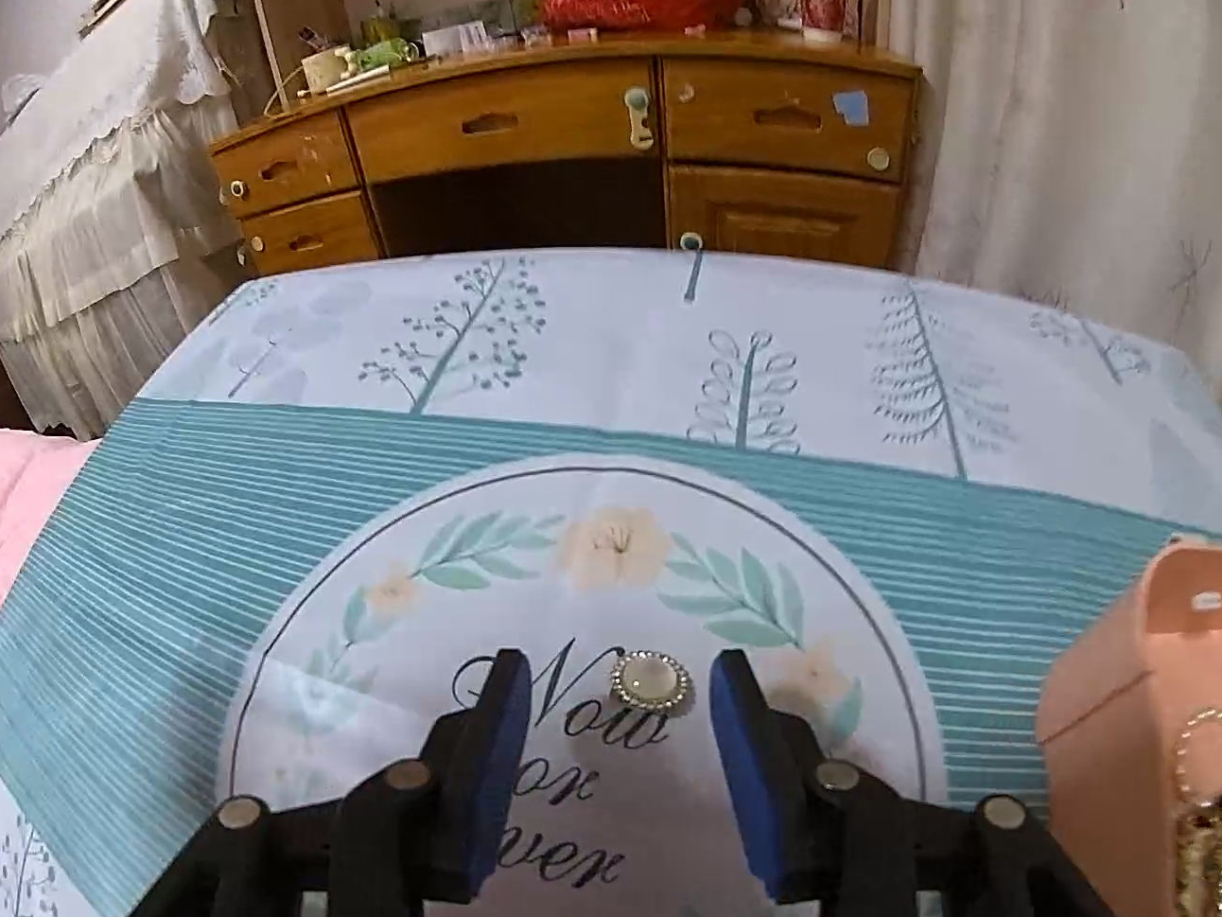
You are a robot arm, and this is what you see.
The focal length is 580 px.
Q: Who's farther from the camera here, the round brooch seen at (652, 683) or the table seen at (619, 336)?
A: table
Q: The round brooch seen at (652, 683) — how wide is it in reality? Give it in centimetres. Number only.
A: 2.1
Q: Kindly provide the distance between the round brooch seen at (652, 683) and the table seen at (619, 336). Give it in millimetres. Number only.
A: 153
